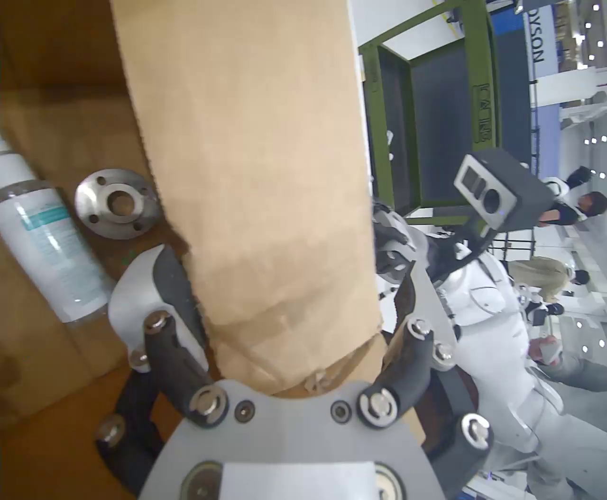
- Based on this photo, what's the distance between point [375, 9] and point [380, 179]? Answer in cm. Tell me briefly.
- My estimate is 169 cm.
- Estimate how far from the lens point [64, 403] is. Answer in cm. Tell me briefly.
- I'd estimate 15 cm.
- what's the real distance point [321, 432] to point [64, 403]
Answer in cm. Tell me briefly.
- About 21 cm apart.
